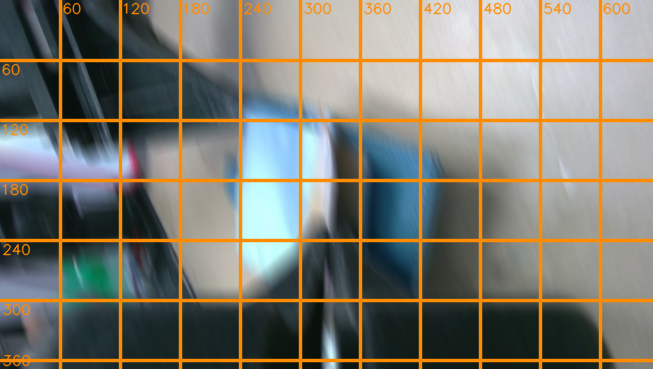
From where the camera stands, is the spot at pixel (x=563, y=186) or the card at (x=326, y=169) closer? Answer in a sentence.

The spot at pixel (x=563, y=186) and the card at (x=326, y=169) differ in depth, and the closer of them is the spot at pixel (x=563, y=186).

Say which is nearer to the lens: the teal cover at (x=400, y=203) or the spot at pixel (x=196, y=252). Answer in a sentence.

Weighing the teal cover at (x=400, y=203) against the spot at pixel (x=196, y=252) for camera distance, the nearer is the teal cover at (x=400, y=203).

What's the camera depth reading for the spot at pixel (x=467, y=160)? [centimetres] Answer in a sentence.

The picture puts the spot at pixel (x=467, y=160) at a depth of 12.6 cm.

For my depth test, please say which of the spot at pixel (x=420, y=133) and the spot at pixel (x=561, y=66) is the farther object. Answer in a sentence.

As for the spot at pixel (x=420, y=133) and the spot at pixel (x=561, y=66), the farther away is the spot at pixel (x=420, y=133).

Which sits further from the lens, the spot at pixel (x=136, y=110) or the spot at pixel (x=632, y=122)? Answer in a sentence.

Between the spot at pixel (x=632, y=122) and the spot at pixel (x=136, y=110), the one lying at greater depth is the spot at pixel (x=136, y=110).

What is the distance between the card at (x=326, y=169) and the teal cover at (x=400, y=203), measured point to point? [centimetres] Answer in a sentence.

Measured point to point, the card at (x=326, y=169) and the teal cover at (x=400, y=203) are 3.6 cm apart.

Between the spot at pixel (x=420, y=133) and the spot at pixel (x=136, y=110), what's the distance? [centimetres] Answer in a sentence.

The actual distance between the spot at pixel (x=420, y=133) and the spot at pixel (x=136, y=110) is close to 16.8 cm.

